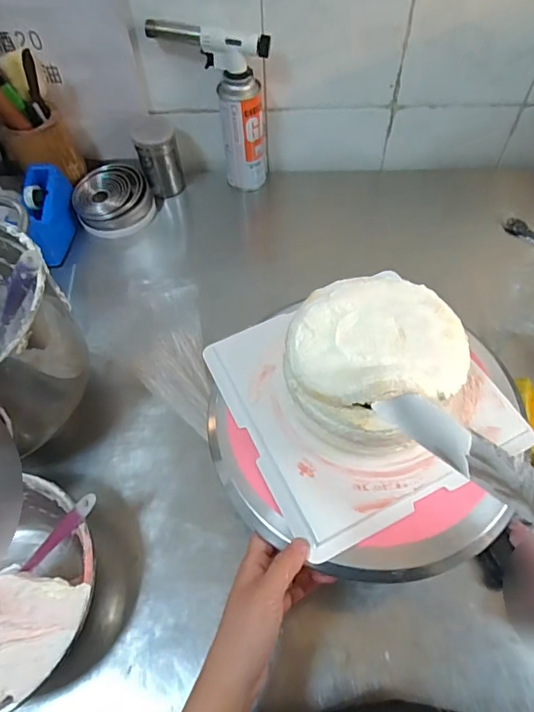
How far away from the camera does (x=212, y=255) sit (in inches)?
38.20

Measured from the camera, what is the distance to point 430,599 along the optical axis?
484 millimetres

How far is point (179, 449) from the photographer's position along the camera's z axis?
1.919 feet

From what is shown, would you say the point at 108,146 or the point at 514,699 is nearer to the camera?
the point at 514,699

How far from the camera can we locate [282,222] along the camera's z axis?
0.962 meters

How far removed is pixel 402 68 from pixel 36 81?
0.524 metres

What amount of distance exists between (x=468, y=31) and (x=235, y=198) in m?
0.436

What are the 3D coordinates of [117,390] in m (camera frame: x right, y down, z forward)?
(-0.204, 0.047, 0.662)

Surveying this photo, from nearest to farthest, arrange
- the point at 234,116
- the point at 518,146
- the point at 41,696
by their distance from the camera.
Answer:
the point at 41,696, the point at 234,116, the point at 518,146

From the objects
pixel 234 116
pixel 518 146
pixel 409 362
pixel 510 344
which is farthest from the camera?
pixel 518 146

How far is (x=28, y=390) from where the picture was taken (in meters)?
0.500

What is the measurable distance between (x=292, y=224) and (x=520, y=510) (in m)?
0.760

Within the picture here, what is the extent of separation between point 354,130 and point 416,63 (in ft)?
0.415

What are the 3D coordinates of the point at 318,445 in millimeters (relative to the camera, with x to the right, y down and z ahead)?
(45, 78, 422)

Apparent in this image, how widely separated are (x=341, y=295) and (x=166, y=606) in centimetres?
36.0

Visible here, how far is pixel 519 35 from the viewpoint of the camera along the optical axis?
0.657m

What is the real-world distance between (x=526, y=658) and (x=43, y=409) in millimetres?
540

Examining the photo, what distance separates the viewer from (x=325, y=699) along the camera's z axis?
0.445m

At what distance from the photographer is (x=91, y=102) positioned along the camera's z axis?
2.557 feet

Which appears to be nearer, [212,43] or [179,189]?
[212,43]

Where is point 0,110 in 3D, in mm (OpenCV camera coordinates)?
(-382, -352, 692)

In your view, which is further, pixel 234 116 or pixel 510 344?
pixel 234 116

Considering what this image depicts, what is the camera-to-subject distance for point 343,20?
0.657 m
